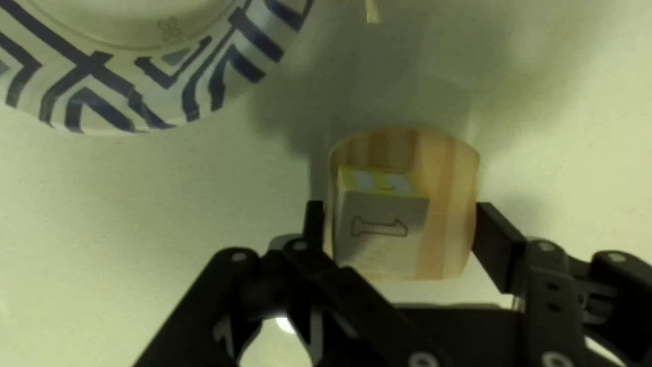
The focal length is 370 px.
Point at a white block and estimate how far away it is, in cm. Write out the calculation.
Position in the image: (379, 230)
Edges: (373, 273), (385, 171)
Apparent span = sqrt((385 - 373)^2 + (273 - 171)^2) = 103 px
Actual span: about 3.9 cm
Distance = focal length * actual span / apparent span = 370 * 3.9 / 103 = 14.0 cm
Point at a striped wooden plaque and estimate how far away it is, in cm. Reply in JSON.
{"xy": [447, 204], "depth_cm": 15.7}
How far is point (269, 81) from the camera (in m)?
0.159
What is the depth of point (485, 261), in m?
0.148
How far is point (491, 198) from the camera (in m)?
0.183
